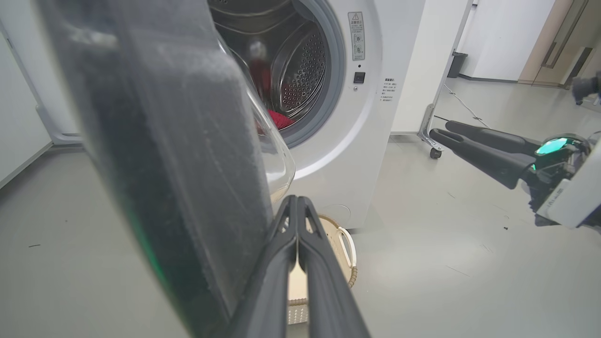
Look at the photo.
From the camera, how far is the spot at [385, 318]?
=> Roughly 49.6 centimetres from the viewpoint.
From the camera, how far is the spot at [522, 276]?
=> Roughly 59.4 centimetres from the viewpoint.
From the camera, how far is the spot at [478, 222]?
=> Roughly 76.2 centimetres from the viewpoint.
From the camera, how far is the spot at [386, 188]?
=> Roughly 88.9 centimetres from the viewpoint.
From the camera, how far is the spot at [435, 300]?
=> Roughly 53.2 centimetres from the viewpoint.
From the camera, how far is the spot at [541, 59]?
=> Roughly 265.5 centimetres from the viewpoint.
